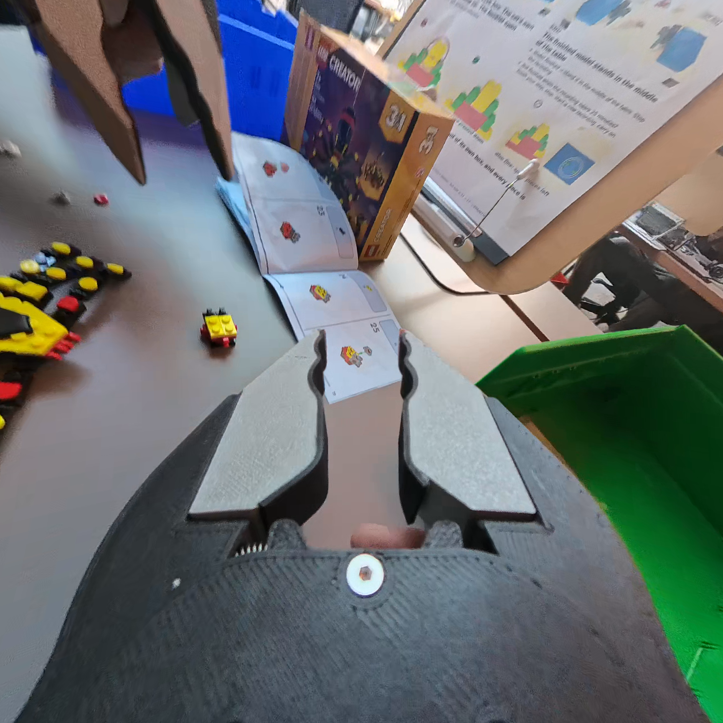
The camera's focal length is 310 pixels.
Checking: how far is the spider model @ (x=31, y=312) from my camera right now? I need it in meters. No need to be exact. Its depth is about 0.16 meters.
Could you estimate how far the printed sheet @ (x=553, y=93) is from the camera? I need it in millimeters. Its depth is about 273 millimeters.
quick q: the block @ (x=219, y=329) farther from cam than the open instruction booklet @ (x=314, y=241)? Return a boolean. False
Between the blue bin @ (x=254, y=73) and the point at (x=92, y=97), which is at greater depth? My answer is the blue bin @ (x=254, y=73).
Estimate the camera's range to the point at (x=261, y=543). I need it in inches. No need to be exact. About 3 inches from the camera.
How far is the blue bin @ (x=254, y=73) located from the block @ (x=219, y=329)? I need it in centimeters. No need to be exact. About 35 centimeters.
